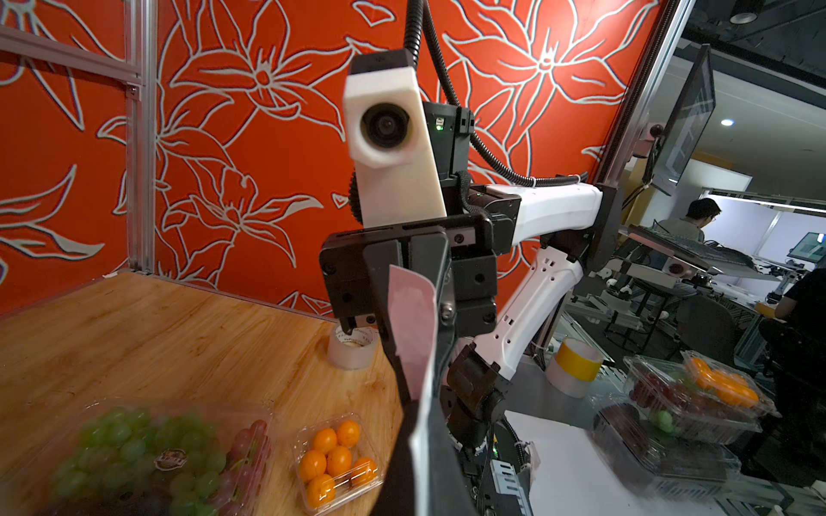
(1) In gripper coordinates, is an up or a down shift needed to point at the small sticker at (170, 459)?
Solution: Down.
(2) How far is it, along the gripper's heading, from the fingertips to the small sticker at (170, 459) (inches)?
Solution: 3.8 inches.
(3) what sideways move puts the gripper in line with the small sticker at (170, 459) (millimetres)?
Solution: 234 millimetres to the left.
